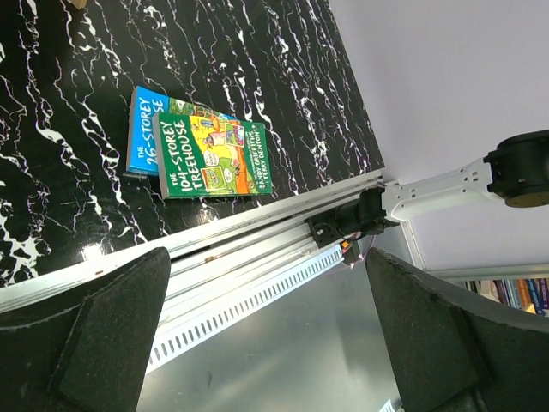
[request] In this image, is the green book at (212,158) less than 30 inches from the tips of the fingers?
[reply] Yes
